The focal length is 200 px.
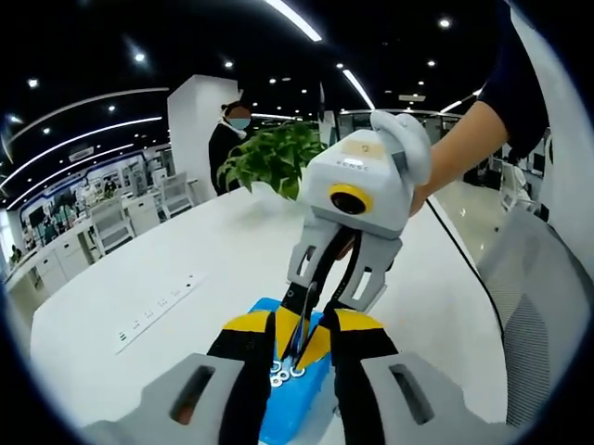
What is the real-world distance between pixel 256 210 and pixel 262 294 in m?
0.49

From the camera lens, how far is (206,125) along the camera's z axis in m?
2.62

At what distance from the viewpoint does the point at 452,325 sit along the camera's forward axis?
19.6 centimetres

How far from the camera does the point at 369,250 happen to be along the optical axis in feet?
0.47

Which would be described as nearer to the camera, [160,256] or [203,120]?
[160,256]

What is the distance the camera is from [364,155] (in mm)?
101

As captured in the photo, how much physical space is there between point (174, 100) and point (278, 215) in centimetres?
364.7

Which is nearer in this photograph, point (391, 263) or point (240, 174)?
point (391, 263)

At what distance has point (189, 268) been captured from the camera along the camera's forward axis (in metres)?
0.43

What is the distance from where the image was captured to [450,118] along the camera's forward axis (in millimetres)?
3957

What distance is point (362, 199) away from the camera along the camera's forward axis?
107mm

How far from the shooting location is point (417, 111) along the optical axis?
14.446 feet

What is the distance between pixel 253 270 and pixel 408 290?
31.4 cm

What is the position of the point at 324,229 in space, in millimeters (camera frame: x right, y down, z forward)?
(19, 5, 161)

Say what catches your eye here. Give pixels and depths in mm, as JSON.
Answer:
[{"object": "potted plant", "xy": [274, 158], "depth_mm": 599}, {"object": "tweezers", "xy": [303, 341], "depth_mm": 132}]

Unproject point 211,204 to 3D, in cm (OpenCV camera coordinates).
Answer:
(-49.8, -10.4, 100.2)

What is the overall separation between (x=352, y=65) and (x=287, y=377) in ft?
14.80

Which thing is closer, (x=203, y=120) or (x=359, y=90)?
(x=203, y=120)
